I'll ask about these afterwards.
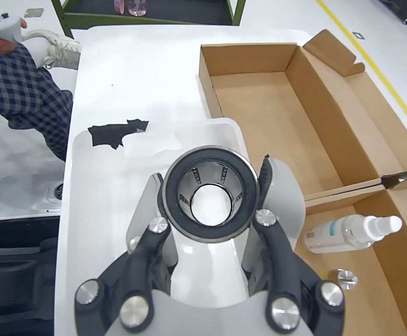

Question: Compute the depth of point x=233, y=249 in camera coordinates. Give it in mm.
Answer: approx. 283 millimeters

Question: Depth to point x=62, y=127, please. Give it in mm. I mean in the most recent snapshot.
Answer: approx. 576 millimeters

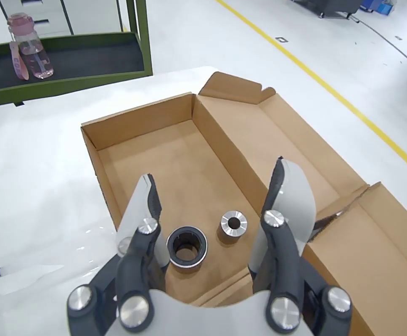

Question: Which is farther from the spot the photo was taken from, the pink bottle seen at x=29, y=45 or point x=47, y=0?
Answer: point x=47, y=0

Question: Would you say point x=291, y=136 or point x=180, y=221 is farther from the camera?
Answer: point x=291, y=136

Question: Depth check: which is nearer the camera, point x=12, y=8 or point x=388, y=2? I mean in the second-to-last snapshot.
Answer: point x=12, y=8

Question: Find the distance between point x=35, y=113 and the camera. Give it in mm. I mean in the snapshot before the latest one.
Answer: approx. 509 millimeters

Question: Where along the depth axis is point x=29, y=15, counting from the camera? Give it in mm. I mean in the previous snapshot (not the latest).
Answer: approx. 1440 millimeters

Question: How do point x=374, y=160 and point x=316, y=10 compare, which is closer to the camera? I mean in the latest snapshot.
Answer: point x=374, y=160

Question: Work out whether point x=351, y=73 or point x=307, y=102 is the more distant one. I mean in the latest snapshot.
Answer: point x=351, y=73

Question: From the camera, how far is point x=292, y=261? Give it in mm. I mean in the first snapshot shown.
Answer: approx. 70 millimeters

